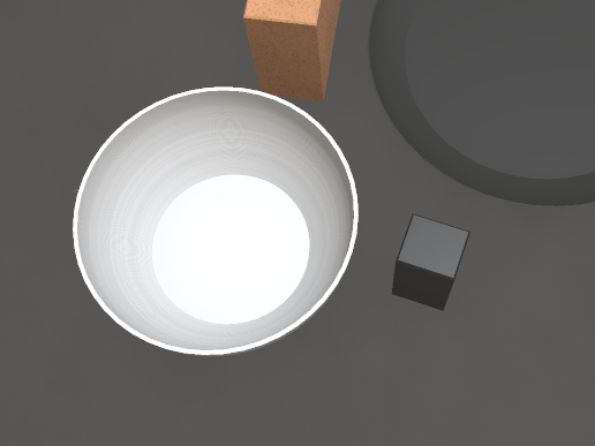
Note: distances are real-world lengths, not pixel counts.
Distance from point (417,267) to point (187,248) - 12.0 centimetres
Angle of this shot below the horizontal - 69°
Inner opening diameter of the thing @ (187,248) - 12.2 centimetres
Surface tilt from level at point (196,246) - 0°
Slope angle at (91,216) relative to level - 74°
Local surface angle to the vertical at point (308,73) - 0°
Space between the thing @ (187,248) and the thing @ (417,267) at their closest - 1.9 centimetres
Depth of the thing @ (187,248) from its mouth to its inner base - 4.5 centimetres
